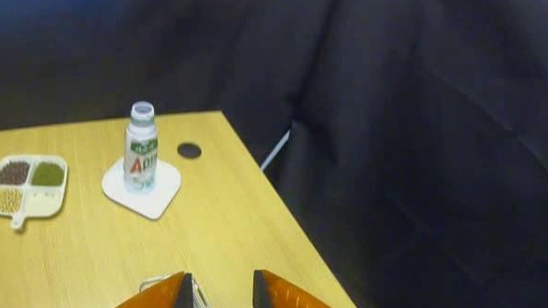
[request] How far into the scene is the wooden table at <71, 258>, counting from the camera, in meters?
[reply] Somewhere near 0.38 meters.
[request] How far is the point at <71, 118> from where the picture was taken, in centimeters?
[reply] It's roughly 61 centimeters from the lens.
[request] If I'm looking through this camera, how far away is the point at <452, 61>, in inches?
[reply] Close to 22 inches.
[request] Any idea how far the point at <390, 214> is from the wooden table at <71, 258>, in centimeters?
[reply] approx 72 centimeters
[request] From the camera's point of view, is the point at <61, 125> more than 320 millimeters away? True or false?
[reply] True.
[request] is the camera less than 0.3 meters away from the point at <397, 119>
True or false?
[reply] False.
